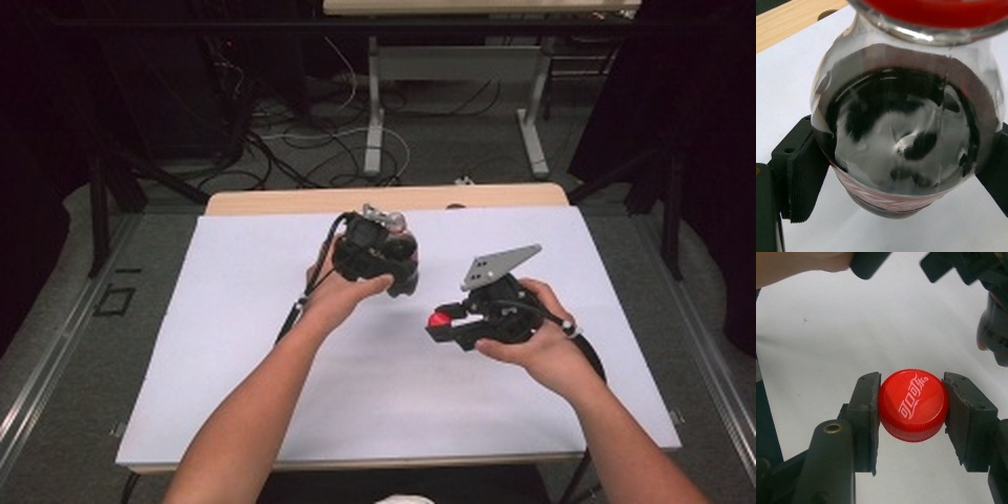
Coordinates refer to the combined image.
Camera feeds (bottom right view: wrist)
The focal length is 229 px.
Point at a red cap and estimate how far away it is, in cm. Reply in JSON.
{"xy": [913, 404], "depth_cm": 8.5}
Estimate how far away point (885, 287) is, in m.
0.382
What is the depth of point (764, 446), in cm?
33.5
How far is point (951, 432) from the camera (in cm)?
8.8
